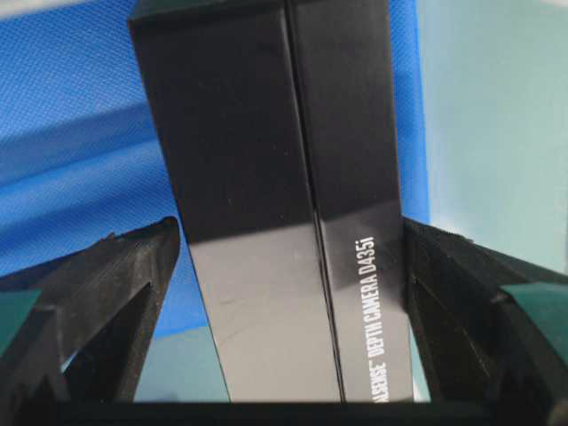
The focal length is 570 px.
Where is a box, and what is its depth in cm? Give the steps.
Location: (256, 177)
Opposite edges: (177, 207), (400, 192)
Size in pixels = sqrt((400 - 177)^2 + (207 - 192)^2) = 224 px
Physical size ≈ 5.2 cm
Distance from the camera = focal length * physical size / size in pixels = 570 * 5.2 / 224 = 13.2 cm
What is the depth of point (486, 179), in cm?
23.3
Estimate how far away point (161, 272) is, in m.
0.164
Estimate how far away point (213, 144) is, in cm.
12.1
